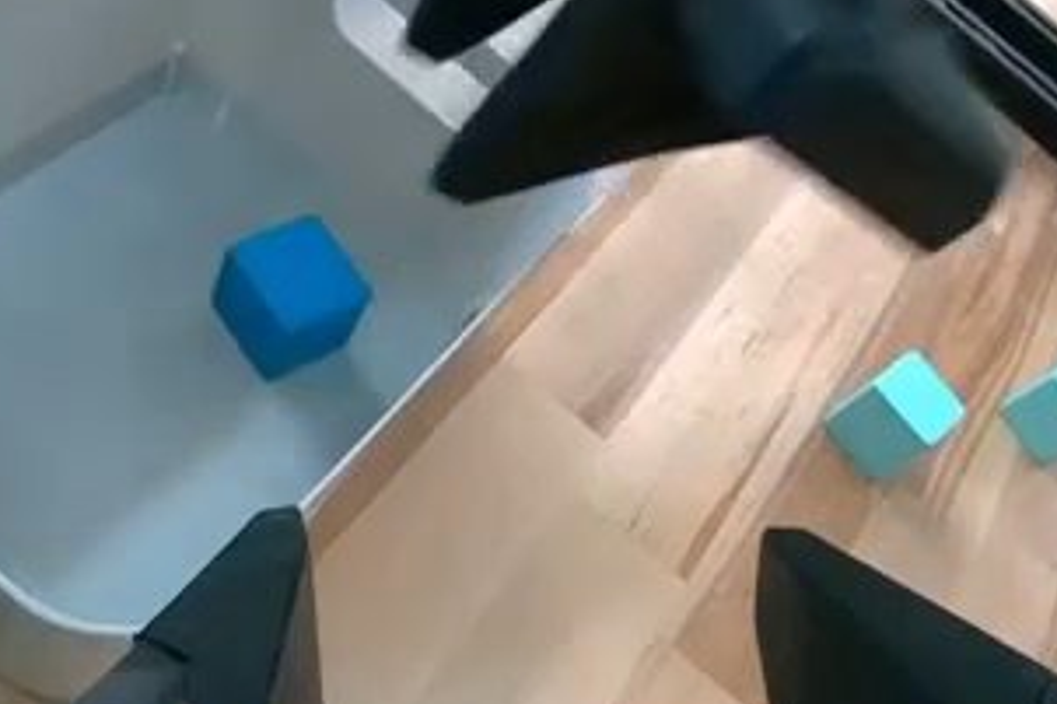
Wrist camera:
> If the gripper ignored the item closer to the image's bottom edge, which of the teal cube near x=904, y=411 or the rounded blue block near x=288, y=285 would it pick?
the rounded blue block
> Is the rounded blue block near x=288, y=285 farther from the right or left edge of the photo?
right
> To bring the teal cube near x=904, y=411 to the middle of the view, should the viewport pan left or right?
right
> Tapping the teal cube near x=904, y=411 on its left side as the camera sees it: will that move the teal cube near x=904, y=411 away from the rounded blue block near x=288, y=285?
yes
> Looking from the bottom of the picture upward, is the teal cube near x=904, y=411 seen later than the rounded blue block near x=288, y=285?
no
